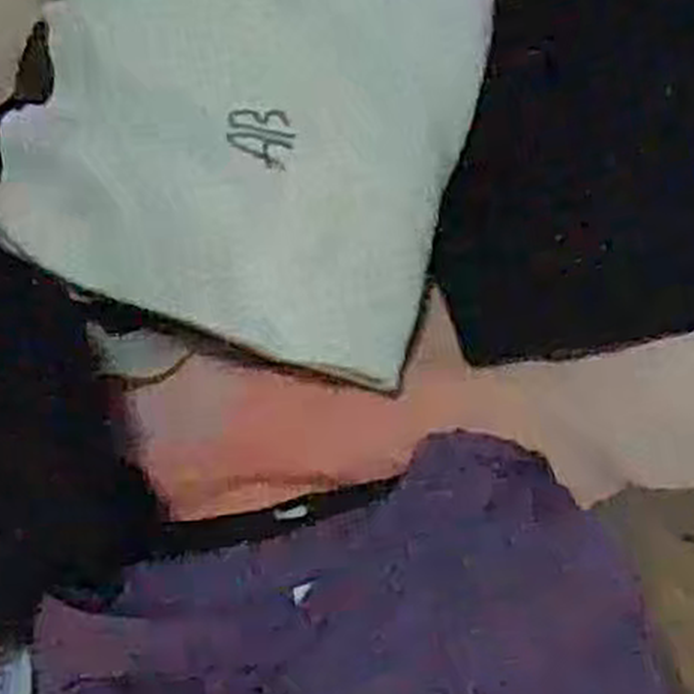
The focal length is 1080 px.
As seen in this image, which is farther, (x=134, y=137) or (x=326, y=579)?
(x=134, y=137)

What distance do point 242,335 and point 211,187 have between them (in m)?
0.078

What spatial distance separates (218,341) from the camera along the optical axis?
536 mm

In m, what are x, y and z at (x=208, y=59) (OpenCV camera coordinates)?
(-0.073, -0.150, 0.563)

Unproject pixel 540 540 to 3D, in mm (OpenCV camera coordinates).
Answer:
(90, 90, 505)

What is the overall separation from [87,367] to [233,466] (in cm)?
8.9

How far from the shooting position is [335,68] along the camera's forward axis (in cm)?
55.8

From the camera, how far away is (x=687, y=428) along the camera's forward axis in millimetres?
538

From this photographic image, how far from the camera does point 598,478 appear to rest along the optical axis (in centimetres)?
53.3

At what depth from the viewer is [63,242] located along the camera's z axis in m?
0.525

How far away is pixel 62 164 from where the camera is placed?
0.538m

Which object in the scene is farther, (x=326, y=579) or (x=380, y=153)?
(x=380, y=153)

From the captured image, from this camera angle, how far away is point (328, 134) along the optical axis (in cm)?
55.0

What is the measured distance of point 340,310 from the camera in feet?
1.772

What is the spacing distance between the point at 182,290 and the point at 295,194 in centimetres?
7.5

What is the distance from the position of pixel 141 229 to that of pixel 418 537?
202mm

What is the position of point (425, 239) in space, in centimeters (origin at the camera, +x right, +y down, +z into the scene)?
(4.0, -5.5, 55.2)

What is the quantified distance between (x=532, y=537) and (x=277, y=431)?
13.7 centimetres

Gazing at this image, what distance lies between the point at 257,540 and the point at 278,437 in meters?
0.061

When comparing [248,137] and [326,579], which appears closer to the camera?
[326,579]

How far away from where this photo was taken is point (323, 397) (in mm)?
554
